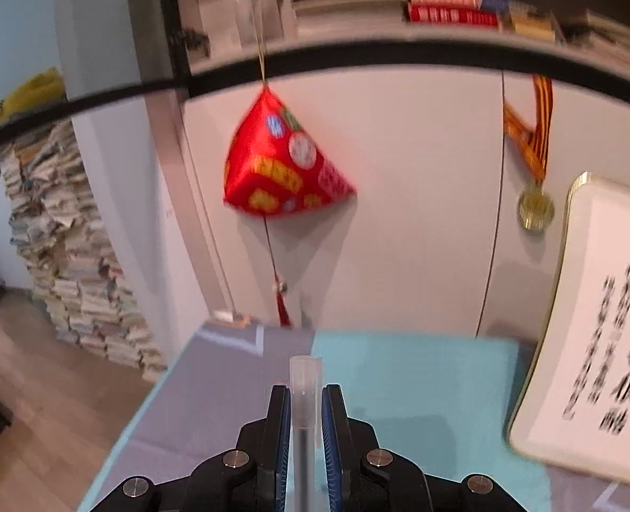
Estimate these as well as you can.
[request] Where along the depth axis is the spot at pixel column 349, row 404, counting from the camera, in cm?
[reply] 30.0
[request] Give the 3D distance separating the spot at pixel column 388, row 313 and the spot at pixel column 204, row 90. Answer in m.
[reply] 0.538
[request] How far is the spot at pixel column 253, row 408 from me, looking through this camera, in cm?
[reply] 30.6
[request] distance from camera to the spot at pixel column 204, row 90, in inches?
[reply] 20.3
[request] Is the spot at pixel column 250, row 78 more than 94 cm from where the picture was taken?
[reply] No
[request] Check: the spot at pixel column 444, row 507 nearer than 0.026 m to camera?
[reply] No
